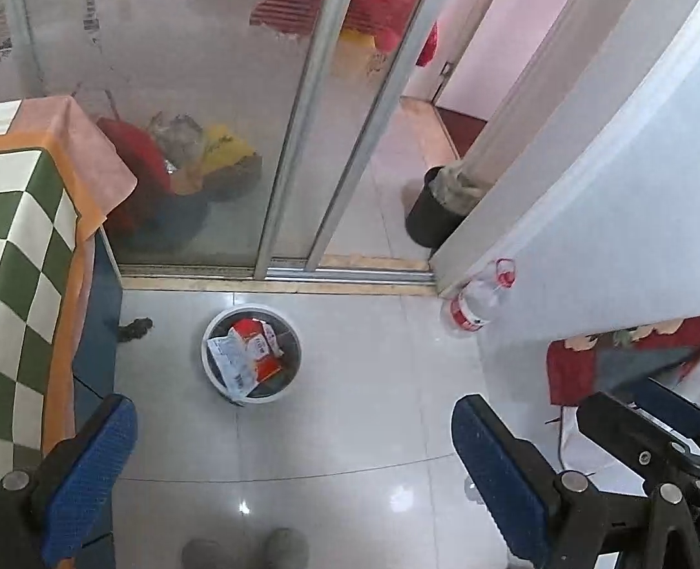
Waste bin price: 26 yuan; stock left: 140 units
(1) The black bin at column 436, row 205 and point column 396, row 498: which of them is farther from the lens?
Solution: The black bin at column 436, row 205
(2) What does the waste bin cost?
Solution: The waste bin costs 26 yuan.
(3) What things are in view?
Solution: There are two bins, a plastic bottle, a checked cloth, a sliding glass door and gripper jaws.
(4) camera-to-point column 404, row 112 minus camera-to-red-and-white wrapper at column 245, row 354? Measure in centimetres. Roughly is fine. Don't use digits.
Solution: One hundred nineteen centimetres
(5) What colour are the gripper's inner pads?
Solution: The gripper's inner pads are blue.
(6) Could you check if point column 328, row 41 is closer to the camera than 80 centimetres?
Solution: Yes
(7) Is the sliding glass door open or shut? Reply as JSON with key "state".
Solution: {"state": "open"}
